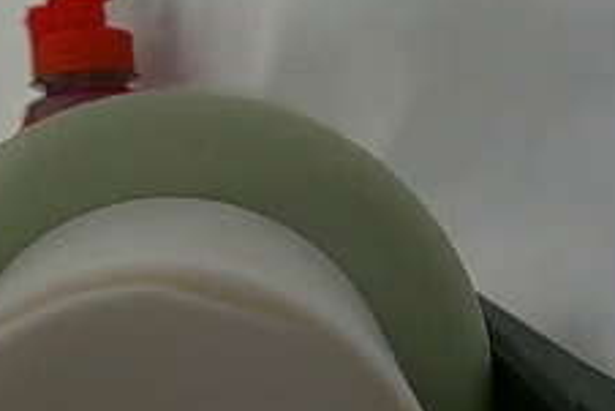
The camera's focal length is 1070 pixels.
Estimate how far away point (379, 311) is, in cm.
11.1
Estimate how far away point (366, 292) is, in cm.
11.0
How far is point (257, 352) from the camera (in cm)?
7.7
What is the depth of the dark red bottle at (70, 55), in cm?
30.9
